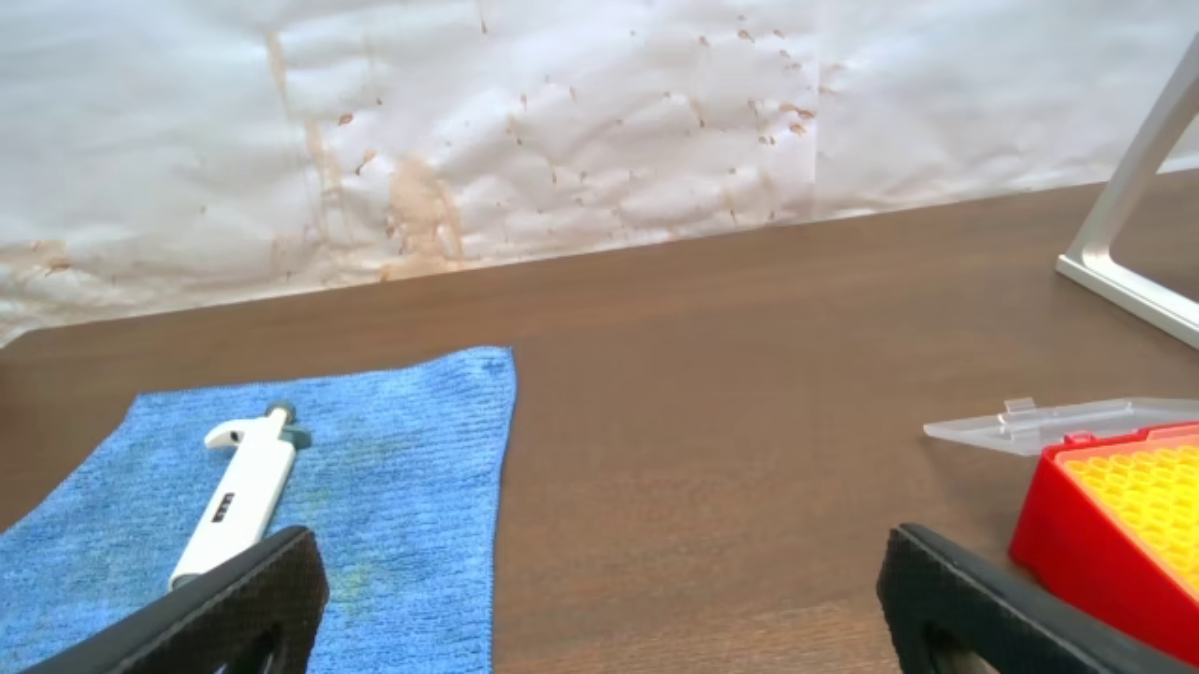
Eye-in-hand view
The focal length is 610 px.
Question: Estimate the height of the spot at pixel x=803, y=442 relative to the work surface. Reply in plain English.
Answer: Its height is 0.000 metres.

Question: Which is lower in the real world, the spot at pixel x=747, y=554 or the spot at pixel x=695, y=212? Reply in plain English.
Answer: The spot at pixel x=747, y=554 is lower.

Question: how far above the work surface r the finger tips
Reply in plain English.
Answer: I'd estimate 0.169 metres.

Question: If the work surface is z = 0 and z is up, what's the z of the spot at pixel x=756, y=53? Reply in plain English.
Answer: It's 0.162 metres up.

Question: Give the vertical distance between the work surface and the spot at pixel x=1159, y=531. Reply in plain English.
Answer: It's 0.060 metres up.

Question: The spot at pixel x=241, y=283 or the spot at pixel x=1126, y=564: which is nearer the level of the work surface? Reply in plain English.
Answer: The spot at pixel x=241, y=283 is lower.

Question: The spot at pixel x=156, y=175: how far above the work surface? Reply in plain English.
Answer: Its height is 0.130 metres.

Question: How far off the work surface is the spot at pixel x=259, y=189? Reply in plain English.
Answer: It's 0.105 metres up.

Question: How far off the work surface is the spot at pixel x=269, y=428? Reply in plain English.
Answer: Its height is 0.022 metres.

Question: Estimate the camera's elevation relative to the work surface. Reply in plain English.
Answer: It's 0.251 metres up.

